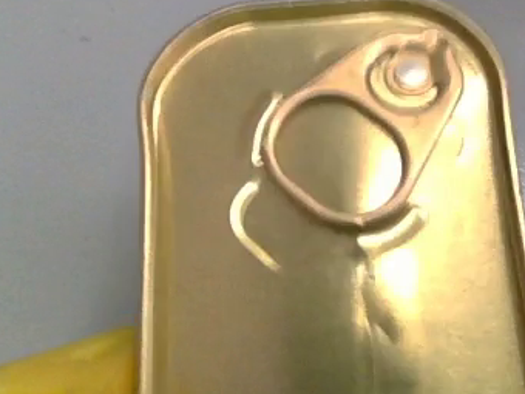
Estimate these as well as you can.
For a straight-on approach to the gold tin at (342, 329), shift the end effector 0.1 inches left and 0.5 inches up.
Seen from the camera, the gold tin lies at a depth of 3.1 inches.
